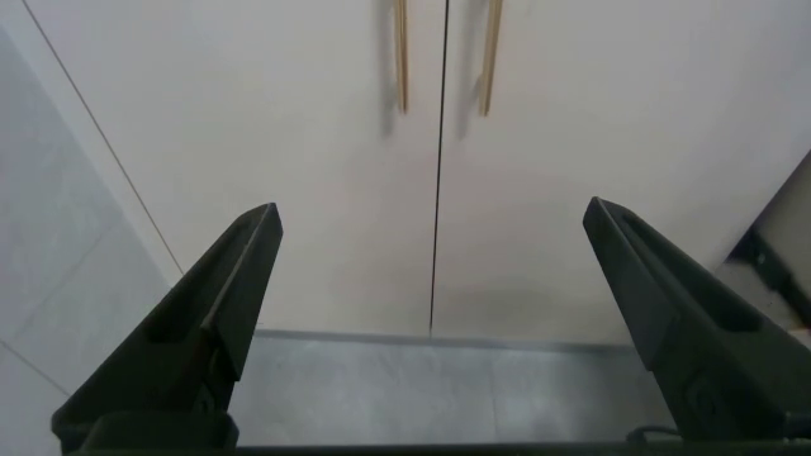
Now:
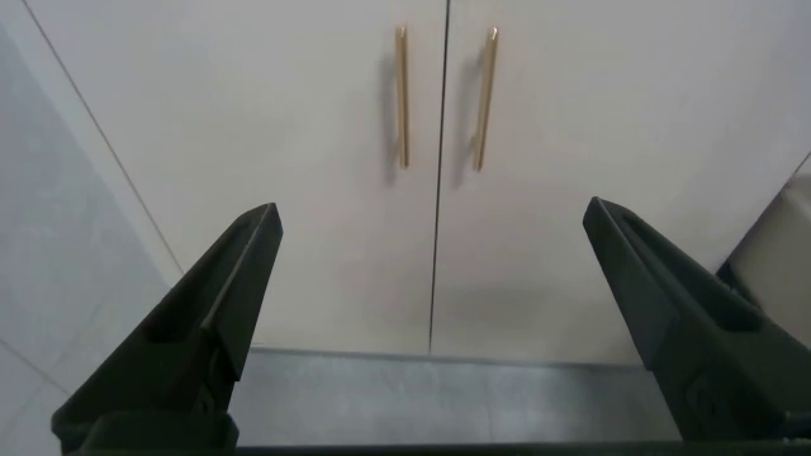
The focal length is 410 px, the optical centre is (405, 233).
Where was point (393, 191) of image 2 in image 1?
[391, 149]
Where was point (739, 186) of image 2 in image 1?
[767, 140]
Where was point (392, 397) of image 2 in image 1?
[391, 383]
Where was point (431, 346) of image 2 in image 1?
[432, 327]
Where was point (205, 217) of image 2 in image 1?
[189, 181]
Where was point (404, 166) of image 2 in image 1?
[403, 115]
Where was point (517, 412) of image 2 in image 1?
[523, 398]
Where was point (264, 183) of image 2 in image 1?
[251, 140]
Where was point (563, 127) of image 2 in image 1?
[576, 70]
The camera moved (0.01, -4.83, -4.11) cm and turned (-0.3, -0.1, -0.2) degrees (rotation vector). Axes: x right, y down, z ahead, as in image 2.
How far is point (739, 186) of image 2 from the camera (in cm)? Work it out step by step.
Match in image 1: (767, 140)
Lens distortion: too large to triangulate
Depth by eye ~ 48.6 cm
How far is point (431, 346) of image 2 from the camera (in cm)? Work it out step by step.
Match in image 1: (432, 327)
Lens distortion: small
With the camera's turn undone = (432, 327) rotated by (0.3, 0.1, 0.2) degrees = (432, 325)
Parallax in y = 325 - 346 = -21 px
Pixels from centre = 325 - 233 = 92 px
Depth = (focal length * move down - pixels from centre * move ahead) / parallax = (410 * (-4.83) - 92 * (-4.11)) / (-21) = (-1980.3 - (-378.12)) / (-21) = -1602.18 / (-21) = 76.3 cm
